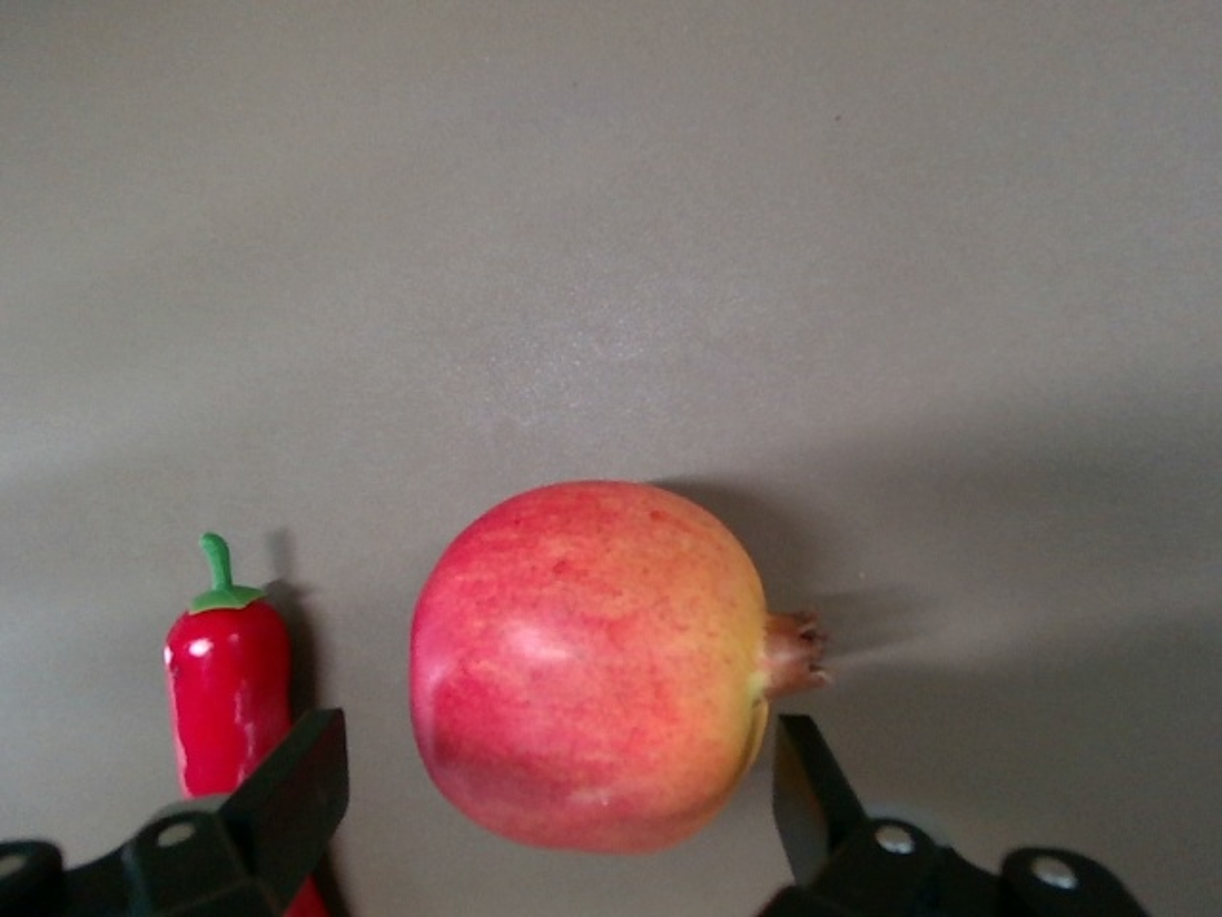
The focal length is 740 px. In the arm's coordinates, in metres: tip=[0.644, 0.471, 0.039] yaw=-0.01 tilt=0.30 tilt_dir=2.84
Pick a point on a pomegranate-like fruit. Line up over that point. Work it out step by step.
Pomegranate-like fruit: pixel (600, 650)
Spot straight below the gripper: (567, 730)
Offset right in the picture ~ 0.019 m
Offset up in the picture ~ 0.027 m
Picture right, in the arm's axes = (cos(yaw), sin(yaw)) = (cos(-0.01), sin(-0.01)) = (1.000, -0.010)
Picture up, in the arm's axes = (-sin(yaw), cos(yaw)) = (0.010, 1.000)
Move = offset right * picture right + offset up * picture up = 0.019 * (1.000, -0.010) + 0.027 * (0.010, 1.000) = (0.019, 0.027) m
New position = tip + move = (0.644, 0.471) + (0.019, 0.027) = (0.663, 0.498) m
Distance to move = sqrt(0.019**2 + 0.027**2) = 0.033 m
Lined up already (within 0.02 m)? 0.033 >= 0.02, so no
